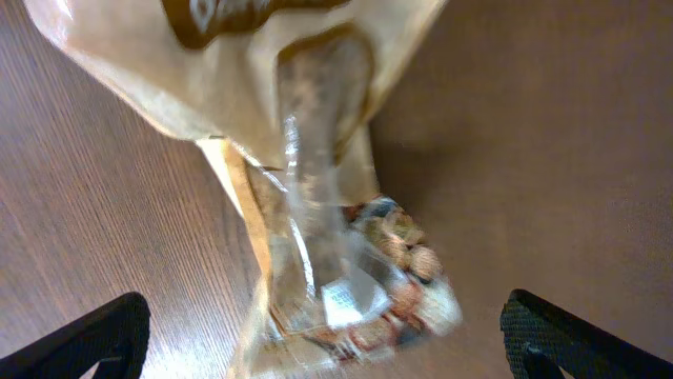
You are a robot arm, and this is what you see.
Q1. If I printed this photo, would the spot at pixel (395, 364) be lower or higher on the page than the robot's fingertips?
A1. lower

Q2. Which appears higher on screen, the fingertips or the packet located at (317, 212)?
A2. the packet located at (317, 212)

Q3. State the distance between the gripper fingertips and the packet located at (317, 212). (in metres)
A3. 0.054

